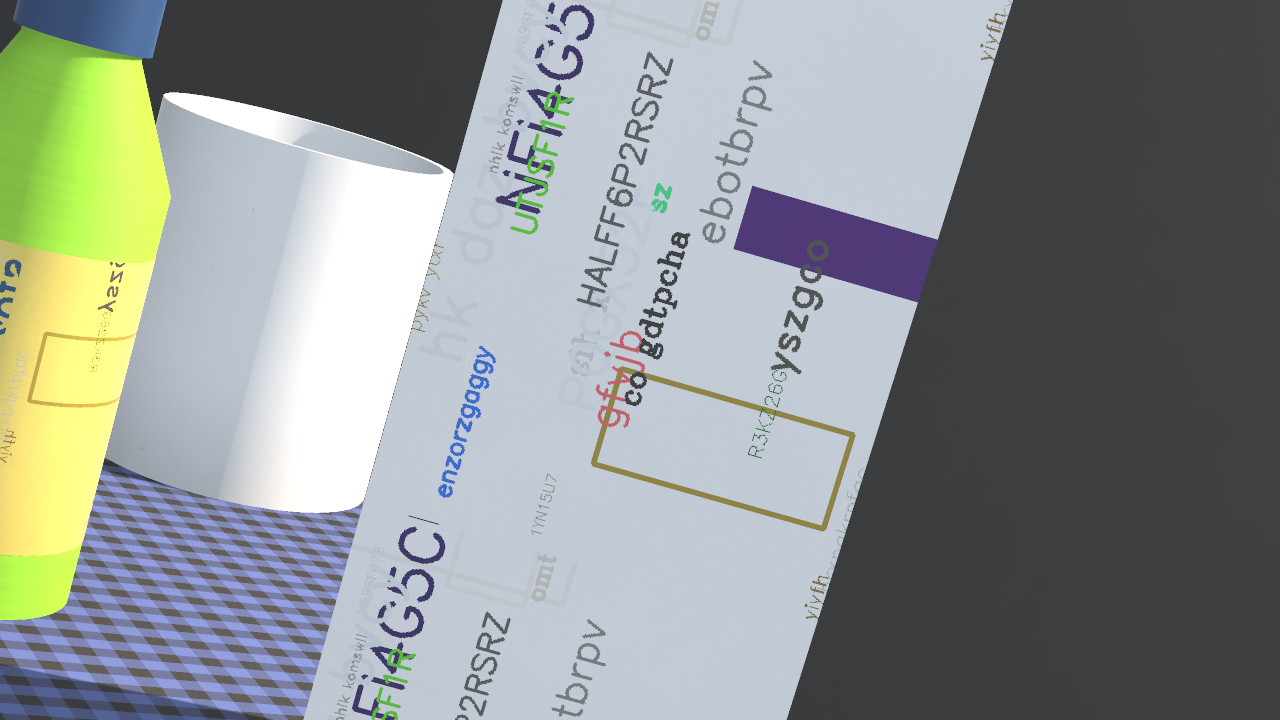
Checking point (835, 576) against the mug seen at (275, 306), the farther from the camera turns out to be point (835, 576).
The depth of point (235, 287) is 60 cm.
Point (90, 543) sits 54 cm from the camera.
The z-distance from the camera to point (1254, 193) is 264 cm.
